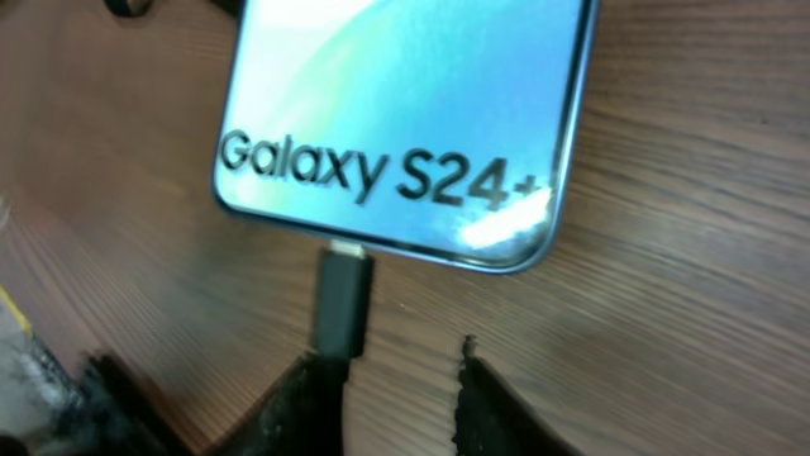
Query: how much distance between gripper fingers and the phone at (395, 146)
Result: Approximately 53 mm.
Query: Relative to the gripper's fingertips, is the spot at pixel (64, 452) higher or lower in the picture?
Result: Lower.
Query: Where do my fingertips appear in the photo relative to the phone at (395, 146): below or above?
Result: Below.
